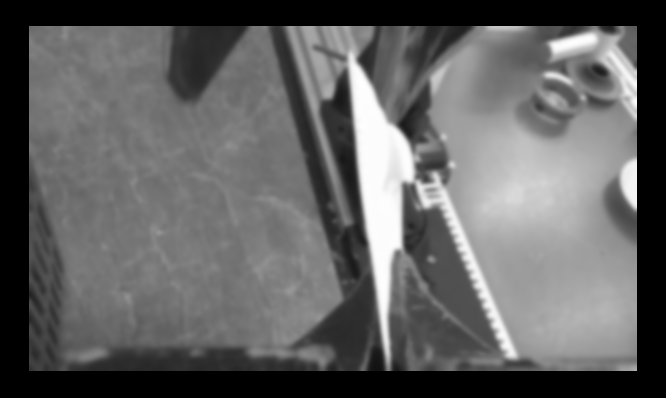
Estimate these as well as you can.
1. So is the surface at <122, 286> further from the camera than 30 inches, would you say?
No.
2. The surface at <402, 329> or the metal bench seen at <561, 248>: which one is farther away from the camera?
The metal bench seen at <561, 248>.
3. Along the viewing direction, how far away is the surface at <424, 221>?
19.6 inches.
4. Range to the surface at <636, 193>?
21.7 inches.
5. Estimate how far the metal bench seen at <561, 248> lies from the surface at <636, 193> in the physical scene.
5.7 inches.
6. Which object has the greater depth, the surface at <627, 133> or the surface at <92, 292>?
The surface at <627, 133>.
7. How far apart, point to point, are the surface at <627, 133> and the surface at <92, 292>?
27.6 inches.
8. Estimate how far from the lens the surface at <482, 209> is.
20.9 inches.
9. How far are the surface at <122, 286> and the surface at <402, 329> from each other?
15.4 inches.
